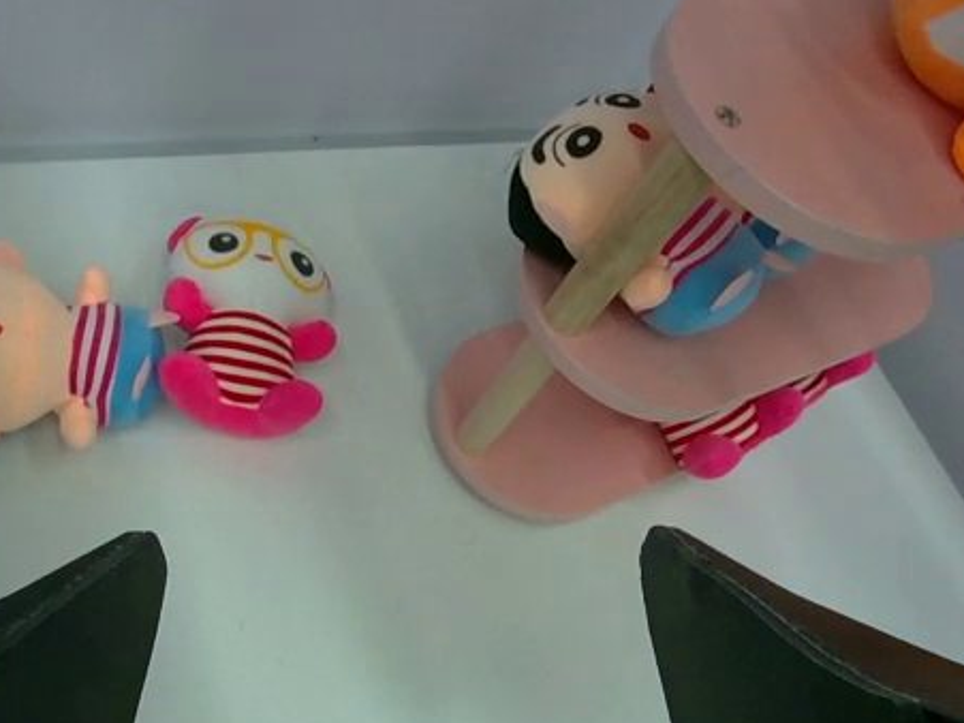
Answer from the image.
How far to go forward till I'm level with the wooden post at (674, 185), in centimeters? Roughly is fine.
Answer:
29
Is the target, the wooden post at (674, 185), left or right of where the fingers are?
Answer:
right
